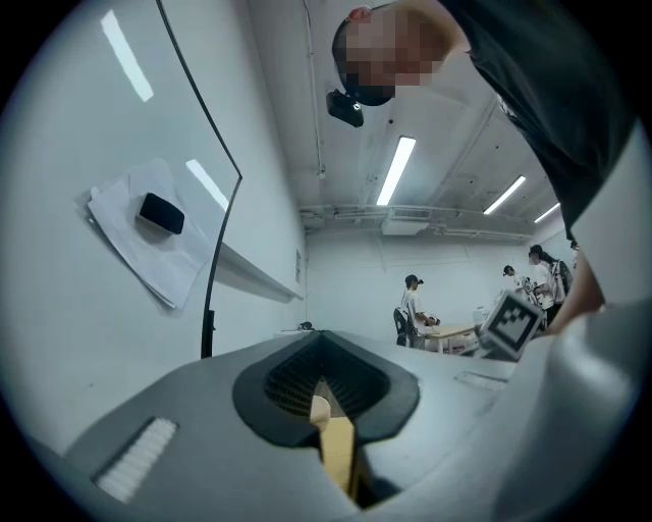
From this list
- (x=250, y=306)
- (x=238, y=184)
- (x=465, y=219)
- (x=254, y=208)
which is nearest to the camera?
(x=238, y=184)

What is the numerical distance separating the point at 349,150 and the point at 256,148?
1492 mm

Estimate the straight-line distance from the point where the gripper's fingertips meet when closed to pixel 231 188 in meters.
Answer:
0.68

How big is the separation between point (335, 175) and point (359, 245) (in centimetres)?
166.7

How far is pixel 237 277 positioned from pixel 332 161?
2132mm

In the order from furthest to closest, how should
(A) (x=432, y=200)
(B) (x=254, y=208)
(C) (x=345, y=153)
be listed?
(A) (x=432, y=200)
(C) (x=345, y=153)
(B) (x=254, y=208)

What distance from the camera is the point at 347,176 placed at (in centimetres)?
241.9

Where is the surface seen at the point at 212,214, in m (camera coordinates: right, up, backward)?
(-0.376, 0.151, -0.435)

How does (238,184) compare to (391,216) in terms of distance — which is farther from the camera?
(391,216)

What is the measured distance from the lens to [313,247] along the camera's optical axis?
139.83 inches

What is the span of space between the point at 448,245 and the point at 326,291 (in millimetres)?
3407

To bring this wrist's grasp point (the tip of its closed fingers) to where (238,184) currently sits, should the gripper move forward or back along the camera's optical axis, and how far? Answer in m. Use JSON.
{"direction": "forward", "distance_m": 0.480}

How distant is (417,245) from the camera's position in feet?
11.36

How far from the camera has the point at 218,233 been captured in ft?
1.55

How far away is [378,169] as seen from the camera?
2275mm

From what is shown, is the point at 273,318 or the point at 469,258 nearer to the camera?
the point at 273,318

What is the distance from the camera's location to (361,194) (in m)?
2.78

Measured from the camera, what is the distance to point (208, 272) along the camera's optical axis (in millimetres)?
418

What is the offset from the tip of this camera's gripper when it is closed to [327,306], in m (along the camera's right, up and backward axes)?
(0.034, -0.902, -2.960)

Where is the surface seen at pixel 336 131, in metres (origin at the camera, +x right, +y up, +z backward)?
(0.151, 1.734, -1.713)

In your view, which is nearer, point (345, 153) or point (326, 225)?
point (345, 153)

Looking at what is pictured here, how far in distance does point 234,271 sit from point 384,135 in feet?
8.07

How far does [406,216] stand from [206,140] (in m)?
3.45

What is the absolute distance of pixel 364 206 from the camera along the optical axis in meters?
2.90

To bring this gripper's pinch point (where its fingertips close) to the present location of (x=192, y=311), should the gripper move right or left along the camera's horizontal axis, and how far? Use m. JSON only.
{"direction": "left", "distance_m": 0.377}

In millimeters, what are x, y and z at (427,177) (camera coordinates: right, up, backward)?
(1858, 1496, -2316)

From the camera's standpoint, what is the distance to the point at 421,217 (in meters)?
2.99
